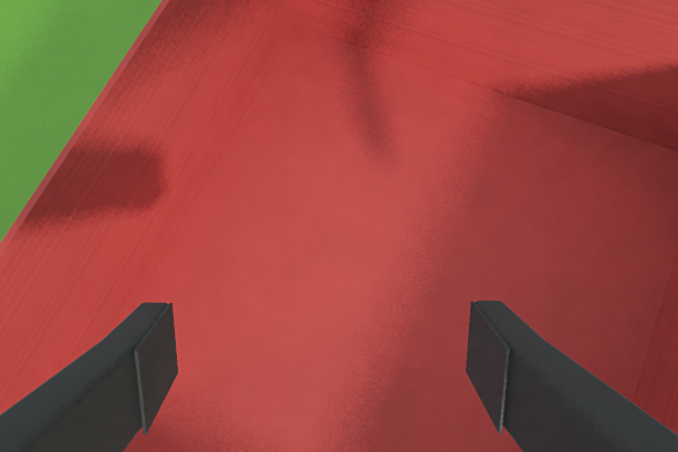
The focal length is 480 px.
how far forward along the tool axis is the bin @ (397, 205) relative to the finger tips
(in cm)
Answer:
8.2 cm
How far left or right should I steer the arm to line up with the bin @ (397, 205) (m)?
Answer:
Right: 0.033 m
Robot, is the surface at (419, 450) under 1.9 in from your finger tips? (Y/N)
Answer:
N
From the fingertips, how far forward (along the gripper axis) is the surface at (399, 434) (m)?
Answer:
0.034 m
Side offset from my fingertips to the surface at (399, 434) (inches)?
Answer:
Right: 1.2 in
